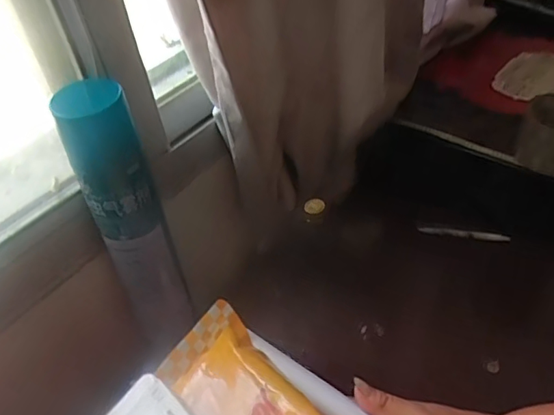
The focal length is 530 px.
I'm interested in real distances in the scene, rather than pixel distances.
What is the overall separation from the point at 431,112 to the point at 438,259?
0.20 meters

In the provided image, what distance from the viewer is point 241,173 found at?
0.66 m

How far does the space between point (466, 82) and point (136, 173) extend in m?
0.67

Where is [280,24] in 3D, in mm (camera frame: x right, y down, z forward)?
(4, -184, 533)

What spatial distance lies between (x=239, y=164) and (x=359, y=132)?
0.559 feet

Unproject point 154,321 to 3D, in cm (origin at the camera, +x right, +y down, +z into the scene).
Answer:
(-13.5, 12.6, 58.5)

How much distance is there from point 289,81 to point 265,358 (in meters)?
0.30

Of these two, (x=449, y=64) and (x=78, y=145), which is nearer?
(x=78, y=145)

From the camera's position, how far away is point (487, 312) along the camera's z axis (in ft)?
2.44

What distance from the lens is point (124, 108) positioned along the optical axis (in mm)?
445

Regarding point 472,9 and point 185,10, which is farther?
point 472,9

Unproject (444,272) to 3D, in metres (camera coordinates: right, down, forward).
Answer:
(0.233, 0.091, 0.739)

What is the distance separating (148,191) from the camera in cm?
49.7

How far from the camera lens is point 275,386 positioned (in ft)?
1.31

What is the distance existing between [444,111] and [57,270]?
1.745 ft

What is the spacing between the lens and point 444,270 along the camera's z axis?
2.421ft

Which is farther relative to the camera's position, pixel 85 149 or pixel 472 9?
pixel 472 9

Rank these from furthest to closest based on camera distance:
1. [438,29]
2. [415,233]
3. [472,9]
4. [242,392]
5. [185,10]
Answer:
[472,9] > [438,29] > [415,233] > [185,10] > [242,392]

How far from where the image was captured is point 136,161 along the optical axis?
47.2cm

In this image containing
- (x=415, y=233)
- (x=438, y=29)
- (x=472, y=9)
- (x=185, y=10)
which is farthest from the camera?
(x=472, y=9)

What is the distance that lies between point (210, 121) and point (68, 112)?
21.6 centimetres

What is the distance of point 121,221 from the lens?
48.9cm

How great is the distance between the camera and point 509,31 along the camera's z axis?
0.87 m
